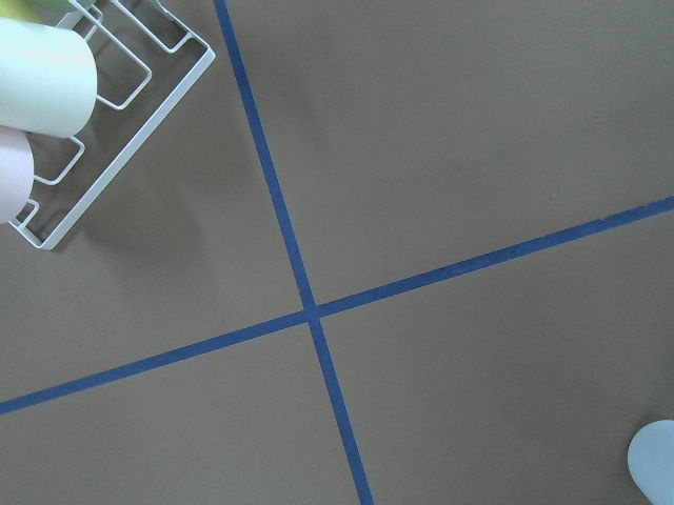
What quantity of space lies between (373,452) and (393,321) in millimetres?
102

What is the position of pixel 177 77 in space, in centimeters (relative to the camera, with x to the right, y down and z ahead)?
(-13.7, -15.3, 42.0)

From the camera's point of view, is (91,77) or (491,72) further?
(491,72)

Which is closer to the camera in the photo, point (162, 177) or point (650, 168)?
point (650, 168)

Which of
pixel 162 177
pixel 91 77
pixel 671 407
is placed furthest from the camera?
pixel 162 177

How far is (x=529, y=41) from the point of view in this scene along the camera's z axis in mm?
391

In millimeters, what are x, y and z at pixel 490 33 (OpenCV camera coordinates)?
(123, -180, 395)

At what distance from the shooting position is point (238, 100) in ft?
1.37

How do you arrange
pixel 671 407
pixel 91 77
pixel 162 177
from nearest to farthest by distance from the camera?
pixel 91 77
pixel 671 407
pixel 162 177

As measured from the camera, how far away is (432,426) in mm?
372

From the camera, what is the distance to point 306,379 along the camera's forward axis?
38.8 cm

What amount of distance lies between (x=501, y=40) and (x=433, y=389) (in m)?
0.28

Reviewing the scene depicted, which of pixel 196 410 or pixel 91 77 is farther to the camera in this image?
pixel 196 410

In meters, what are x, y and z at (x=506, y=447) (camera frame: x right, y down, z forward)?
(0.125, 0.143, 0.364)

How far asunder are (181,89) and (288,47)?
9.7cm

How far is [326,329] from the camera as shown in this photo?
389mm

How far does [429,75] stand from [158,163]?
0.24 m

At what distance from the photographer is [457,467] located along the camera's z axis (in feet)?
1.21

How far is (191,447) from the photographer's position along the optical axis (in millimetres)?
394

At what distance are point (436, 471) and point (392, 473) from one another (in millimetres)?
33

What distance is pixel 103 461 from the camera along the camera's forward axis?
0.40 metres

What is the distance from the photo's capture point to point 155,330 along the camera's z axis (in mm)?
407

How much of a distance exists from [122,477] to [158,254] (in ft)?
0.61
